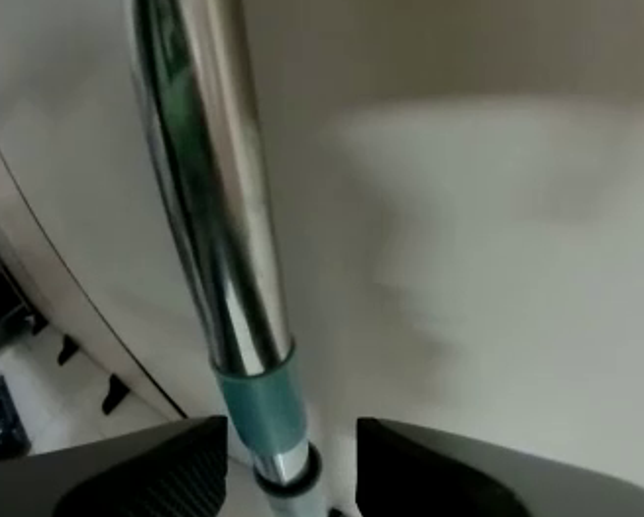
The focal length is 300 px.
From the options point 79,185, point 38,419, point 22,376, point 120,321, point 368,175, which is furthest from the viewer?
point 22,376

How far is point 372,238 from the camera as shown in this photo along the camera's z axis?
133mm

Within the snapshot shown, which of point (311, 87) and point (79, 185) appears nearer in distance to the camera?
point (311, 87)

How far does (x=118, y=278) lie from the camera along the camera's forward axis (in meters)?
0.278

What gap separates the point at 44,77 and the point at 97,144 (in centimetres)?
7.3

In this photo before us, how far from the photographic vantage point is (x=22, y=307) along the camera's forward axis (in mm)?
1326

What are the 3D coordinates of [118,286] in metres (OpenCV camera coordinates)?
(-0.232, 0.029, 0.293)

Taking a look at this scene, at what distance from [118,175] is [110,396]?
109.5 centimetres

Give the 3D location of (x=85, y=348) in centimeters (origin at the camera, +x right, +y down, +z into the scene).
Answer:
(-107.5, 40.3, 106.8)

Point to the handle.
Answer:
(211, 154)

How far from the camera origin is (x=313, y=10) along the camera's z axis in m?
0.083

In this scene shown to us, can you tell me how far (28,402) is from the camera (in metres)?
0.910

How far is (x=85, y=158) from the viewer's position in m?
0.177

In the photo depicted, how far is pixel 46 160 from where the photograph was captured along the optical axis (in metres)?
0.208

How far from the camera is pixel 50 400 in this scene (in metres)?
0.919

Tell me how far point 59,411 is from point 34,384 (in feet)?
1.162

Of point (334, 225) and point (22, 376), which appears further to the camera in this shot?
point (22, 376)

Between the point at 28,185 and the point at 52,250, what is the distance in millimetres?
149
